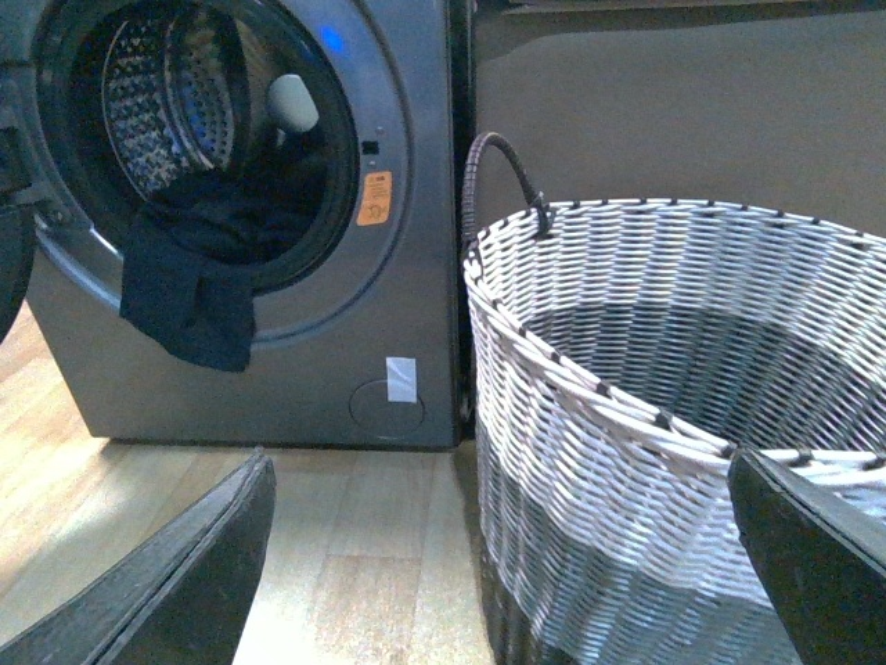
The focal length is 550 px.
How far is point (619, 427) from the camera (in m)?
0.277
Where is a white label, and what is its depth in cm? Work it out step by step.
Location: (402, 367)
Edges: (402, 358), (402, 402)
Apparent size = 402 - 358 = 44 px
Real size ~ 5.6 cm
Distance = focal length * real size / apparent size = 550 * 5.6 / 44 = 70.0 cm
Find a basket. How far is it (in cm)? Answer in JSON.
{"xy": [656, 335], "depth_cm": 59.3}
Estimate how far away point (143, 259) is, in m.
0.682
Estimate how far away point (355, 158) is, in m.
0.569
